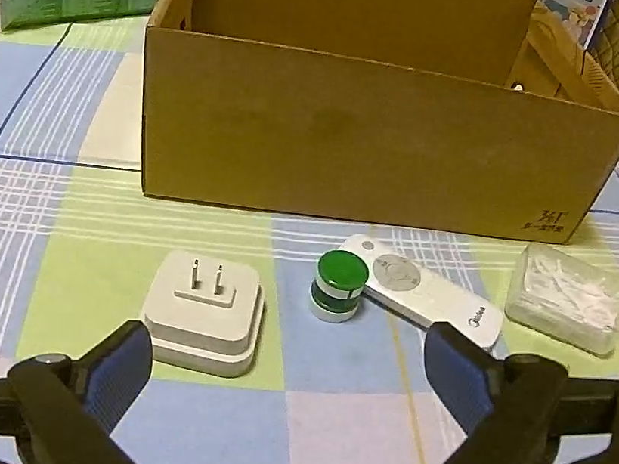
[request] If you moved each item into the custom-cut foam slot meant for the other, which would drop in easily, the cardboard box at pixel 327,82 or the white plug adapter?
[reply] the white plug adapter
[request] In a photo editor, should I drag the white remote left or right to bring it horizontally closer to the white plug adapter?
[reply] left
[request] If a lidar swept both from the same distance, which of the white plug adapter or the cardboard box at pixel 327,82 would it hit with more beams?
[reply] the cardboard box
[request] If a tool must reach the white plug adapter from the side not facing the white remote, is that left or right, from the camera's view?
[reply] left
